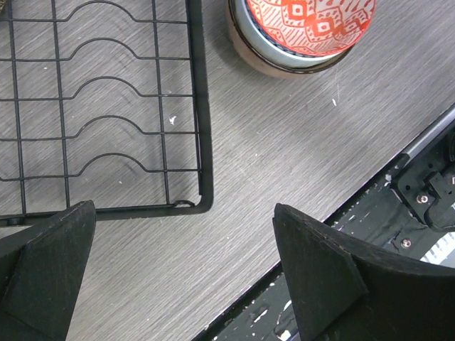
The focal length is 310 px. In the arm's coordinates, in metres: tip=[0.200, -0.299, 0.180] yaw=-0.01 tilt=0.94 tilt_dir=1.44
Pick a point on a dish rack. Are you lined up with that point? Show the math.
Dish rack: pixel (50, 113)
Going straight down, the gripper lands at: (158, 199)
Offset right in the image ≈ -0.101 m
Offset up in the image ≈ 0.078 m
Image right, in the arm's axes = (cos(yaw), sin(yaw)) = (cos(-0.01), sin(-0.01)) = (1.000, -0.010)
Image up, in the arm's axes = (-sin(yaw), cos(yaw)) = (0.010, 1.000)
Move = offset right · image right + offset up · image up = -0.101 · (1.000, -0.010) + 0.078 · (0.010, 1.000) = (-0.100, 0.079) m
New position = tip + move = (0.200, -0.299) + (-0.100, 0.079) = (0.100, -0.220) m
Distance to move = √((-0.100)² + 0.079²) = 0.127 m
Lined up (within 0.02 m)? 0.127 ≥ 0.02, so no
